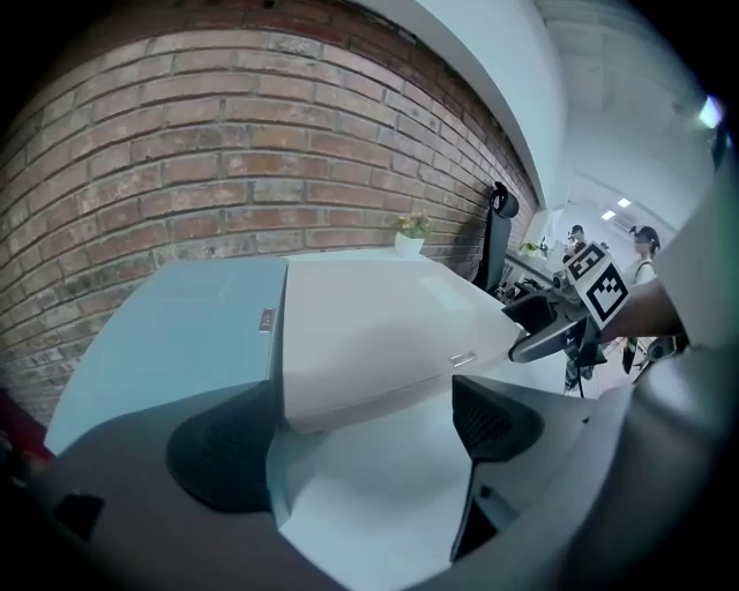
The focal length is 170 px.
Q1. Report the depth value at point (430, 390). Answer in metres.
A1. 0.128

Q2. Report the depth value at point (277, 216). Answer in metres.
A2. 0.360

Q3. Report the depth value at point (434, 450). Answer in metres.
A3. 0.130

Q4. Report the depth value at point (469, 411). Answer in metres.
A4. 0.068

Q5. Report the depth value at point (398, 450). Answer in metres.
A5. 0.129

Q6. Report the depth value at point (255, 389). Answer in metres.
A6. 0.070

